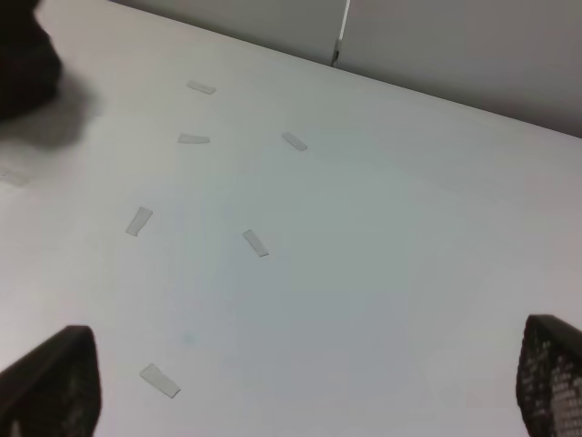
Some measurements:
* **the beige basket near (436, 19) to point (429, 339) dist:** Beige basket not found.
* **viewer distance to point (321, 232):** 505 mm.
